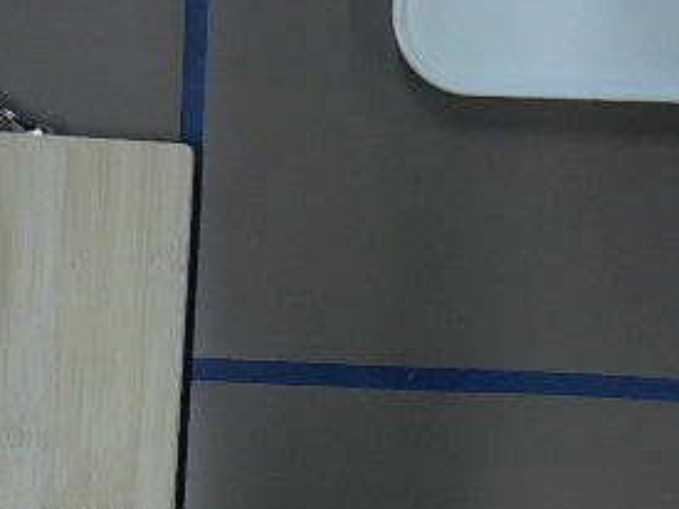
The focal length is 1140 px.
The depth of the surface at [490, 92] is 0.50 m.
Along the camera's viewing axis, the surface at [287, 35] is 0.50 m out.
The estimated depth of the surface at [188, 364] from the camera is 0.49 m.
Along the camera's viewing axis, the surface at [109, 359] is 0.48 m out.
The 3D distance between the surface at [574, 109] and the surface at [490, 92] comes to 0.04 m.
